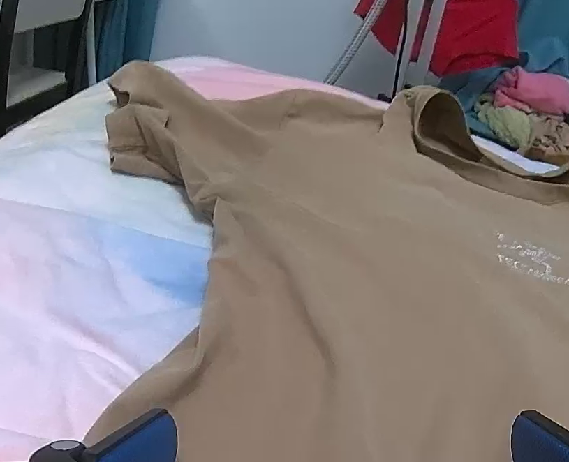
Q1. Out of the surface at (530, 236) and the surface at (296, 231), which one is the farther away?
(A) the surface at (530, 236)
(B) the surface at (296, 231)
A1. A

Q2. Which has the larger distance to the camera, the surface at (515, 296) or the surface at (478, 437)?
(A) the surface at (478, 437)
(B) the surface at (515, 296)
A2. B

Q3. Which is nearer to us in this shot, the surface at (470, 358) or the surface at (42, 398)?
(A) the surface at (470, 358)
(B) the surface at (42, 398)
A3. B

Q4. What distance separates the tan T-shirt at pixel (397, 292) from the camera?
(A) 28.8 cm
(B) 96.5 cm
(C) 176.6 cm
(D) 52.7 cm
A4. A

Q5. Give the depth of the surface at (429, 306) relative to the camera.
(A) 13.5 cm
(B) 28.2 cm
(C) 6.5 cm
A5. B

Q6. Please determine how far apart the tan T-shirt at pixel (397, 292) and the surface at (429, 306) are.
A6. 2.0 cm

